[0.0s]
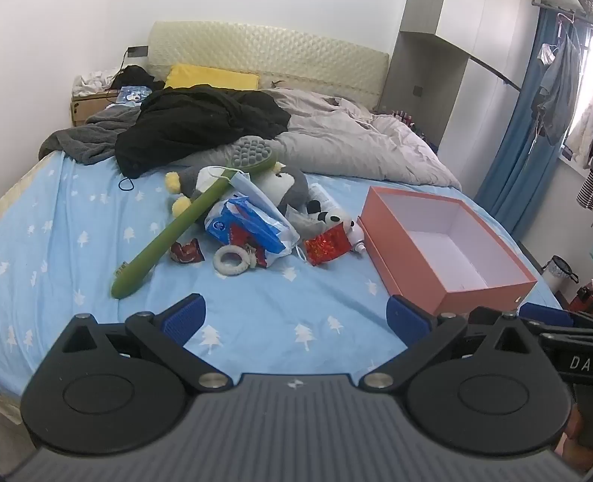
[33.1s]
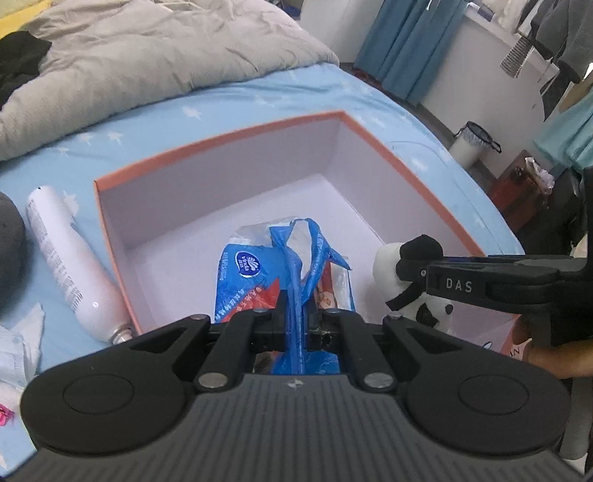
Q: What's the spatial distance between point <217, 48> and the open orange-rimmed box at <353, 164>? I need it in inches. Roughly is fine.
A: ~15 in
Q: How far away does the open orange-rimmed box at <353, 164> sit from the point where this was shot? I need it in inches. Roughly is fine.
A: ~14 in
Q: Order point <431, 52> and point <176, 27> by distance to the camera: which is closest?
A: point <176, 27>
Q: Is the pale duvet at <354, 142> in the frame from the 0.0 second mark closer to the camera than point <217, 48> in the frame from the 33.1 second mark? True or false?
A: false
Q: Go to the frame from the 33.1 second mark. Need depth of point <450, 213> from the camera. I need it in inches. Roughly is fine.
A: ~11 in
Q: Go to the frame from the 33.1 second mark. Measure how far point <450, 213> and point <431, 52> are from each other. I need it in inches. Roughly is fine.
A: ~76 in
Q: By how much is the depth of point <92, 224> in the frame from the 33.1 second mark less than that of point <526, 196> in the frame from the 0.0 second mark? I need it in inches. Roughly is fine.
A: 59 in
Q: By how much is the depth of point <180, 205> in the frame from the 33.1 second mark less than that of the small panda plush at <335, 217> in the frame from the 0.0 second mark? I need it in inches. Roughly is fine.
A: 11 in
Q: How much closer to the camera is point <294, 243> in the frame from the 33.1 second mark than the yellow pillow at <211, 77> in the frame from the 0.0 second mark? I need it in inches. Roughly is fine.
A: 58 in
